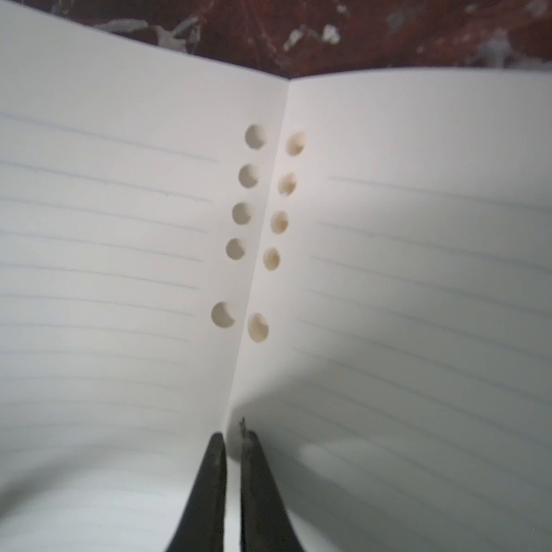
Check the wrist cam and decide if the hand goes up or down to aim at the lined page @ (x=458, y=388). up
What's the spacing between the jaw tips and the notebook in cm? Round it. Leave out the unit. 7
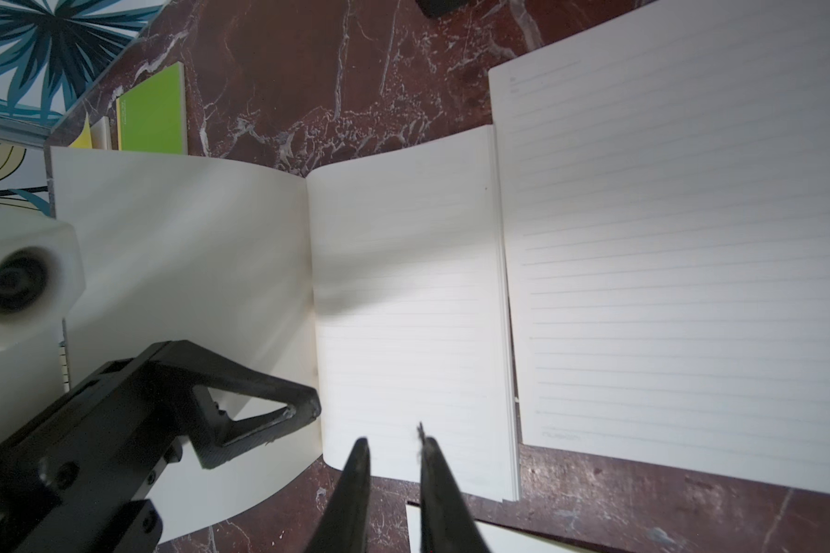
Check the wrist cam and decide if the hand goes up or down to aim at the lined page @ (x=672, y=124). up
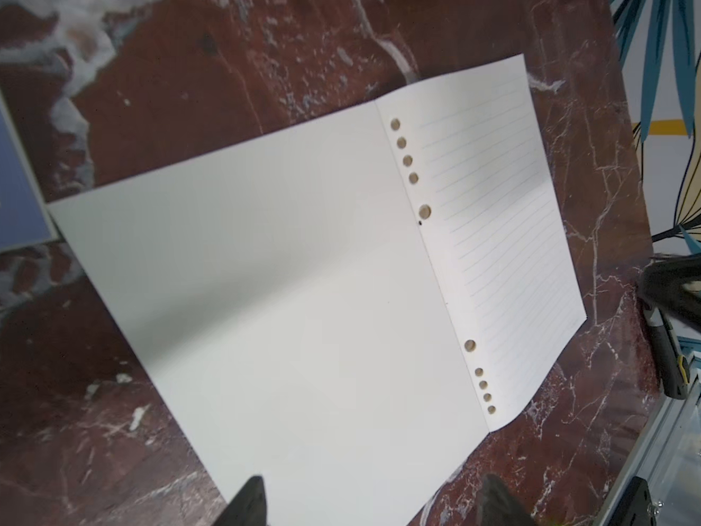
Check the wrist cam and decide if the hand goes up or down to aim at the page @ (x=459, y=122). up
